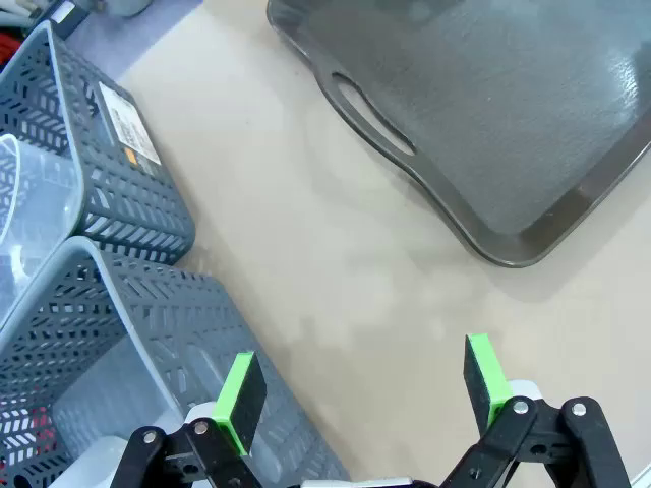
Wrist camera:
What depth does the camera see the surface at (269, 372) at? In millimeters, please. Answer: Around 240 millimeters
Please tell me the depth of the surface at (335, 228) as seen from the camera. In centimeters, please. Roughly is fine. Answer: Around 26 centimeters
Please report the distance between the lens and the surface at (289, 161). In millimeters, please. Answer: Around 270 millimeters
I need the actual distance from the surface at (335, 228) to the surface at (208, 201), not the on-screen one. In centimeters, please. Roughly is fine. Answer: Around 11 centimeters
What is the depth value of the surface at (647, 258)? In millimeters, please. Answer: Around 201 millimeters
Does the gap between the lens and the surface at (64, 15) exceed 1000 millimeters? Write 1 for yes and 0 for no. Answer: 1
